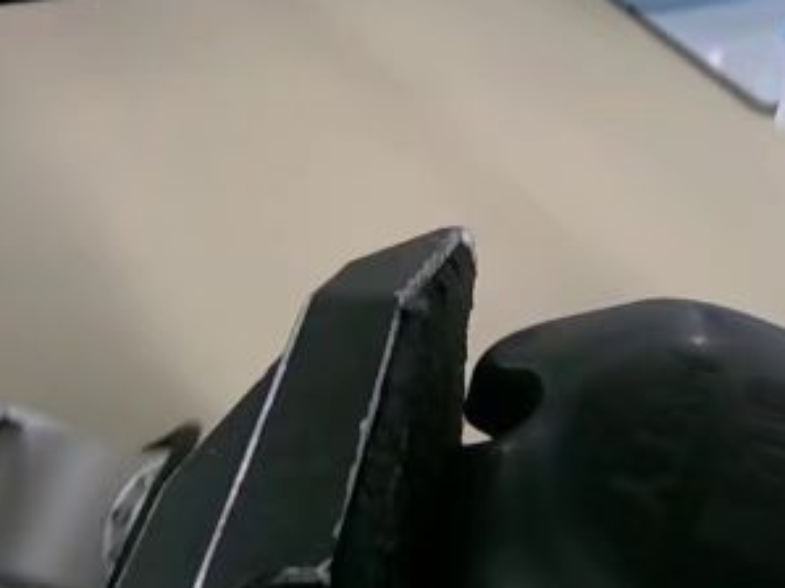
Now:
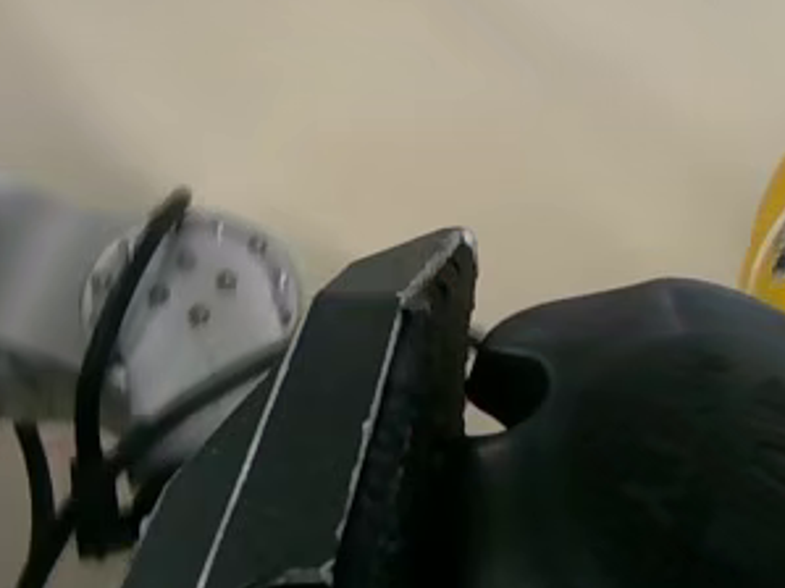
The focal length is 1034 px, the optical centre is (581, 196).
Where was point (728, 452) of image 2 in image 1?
on the gripper
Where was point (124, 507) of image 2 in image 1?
out of view
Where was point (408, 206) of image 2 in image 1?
hidden
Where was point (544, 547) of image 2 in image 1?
on the gripper
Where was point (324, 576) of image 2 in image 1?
on the gripper
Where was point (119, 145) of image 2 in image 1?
[152, 338]
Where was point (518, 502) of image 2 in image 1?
on the gripper
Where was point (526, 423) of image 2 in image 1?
on the gripper
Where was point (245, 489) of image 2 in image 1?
on the gripper
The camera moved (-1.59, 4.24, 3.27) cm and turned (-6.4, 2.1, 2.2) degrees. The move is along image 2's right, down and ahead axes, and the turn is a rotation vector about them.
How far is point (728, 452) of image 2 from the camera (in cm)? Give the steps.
In image 1: it moves with the camera, so can't triangulate
Depth ≈ 7.2 cm
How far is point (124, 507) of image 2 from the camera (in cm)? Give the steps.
In image 1: out of view, so can't triangulate
Depth ≈ 26.0 cm
